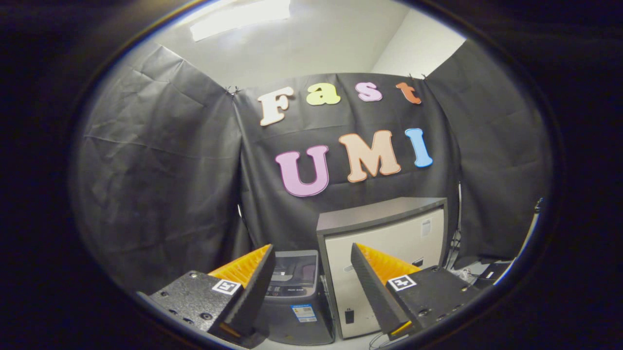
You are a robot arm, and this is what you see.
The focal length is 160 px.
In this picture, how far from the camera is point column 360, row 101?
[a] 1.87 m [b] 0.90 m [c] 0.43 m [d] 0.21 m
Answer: [b] 0.90 m
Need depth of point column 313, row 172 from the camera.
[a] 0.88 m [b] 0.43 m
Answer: [a] 0.88 m
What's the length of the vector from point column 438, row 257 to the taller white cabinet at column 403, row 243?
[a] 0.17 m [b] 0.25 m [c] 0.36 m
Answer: [a] 0.17 m
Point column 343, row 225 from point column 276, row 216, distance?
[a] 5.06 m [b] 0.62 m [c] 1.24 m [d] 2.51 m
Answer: [b] 0.62 m
